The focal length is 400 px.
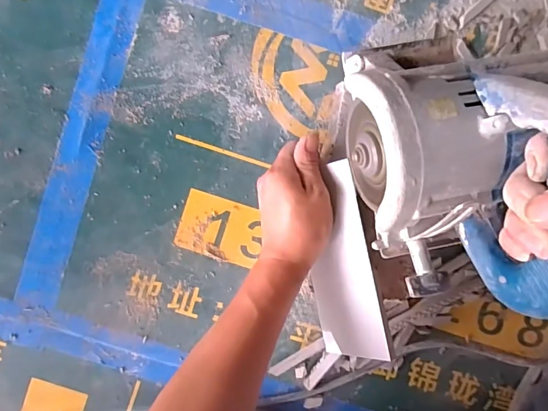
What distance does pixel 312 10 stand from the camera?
43.1cm

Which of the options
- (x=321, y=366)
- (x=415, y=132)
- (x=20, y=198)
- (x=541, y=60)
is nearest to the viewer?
(x=415, y=132)

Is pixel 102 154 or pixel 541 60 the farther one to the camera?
pixel 102 154

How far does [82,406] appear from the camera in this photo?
0.44 metres

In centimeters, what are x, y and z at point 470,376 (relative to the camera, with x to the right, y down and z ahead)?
(21.8, 19.2, 49.3)

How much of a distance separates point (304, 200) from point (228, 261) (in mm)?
140

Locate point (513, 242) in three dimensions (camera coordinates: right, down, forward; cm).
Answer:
(13.9, 2.1, 25.6)

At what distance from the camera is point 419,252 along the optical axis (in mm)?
307

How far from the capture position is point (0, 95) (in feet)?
1.30

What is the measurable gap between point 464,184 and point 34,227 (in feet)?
1.35

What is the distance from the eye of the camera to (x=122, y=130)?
420 millimetres

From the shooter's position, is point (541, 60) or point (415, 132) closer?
point (415, 132)

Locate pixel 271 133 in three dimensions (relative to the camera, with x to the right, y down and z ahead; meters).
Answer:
(-0.005, -0.080, 0.440)

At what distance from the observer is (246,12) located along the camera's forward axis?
1.386ft

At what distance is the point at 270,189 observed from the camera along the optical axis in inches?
14.55

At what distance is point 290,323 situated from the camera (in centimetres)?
46.4

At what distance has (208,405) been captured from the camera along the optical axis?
299 millimetres

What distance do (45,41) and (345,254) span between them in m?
0.38

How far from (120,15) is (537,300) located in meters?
0.44

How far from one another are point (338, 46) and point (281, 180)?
0.576ft

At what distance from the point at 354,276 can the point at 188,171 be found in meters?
0.20

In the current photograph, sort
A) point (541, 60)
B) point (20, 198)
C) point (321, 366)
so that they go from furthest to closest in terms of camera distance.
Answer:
point (321, 366) → point (20, 198) → point (541, 60)

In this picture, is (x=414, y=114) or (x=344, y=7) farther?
(x=344, y=7)
